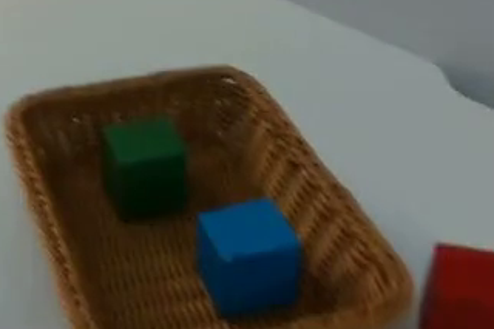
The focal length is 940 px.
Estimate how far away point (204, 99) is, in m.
0.72
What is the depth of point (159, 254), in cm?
63.9
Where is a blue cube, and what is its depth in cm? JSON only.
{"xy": [250, 257], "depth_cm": 55.8}
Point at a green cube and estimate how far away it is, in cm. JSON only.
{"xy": [144, 149], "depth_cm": 64.3}
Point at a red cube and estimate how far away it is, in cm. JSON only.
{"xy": [470, 309], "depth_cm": 54.9}
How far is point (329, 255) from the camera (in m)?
0.59
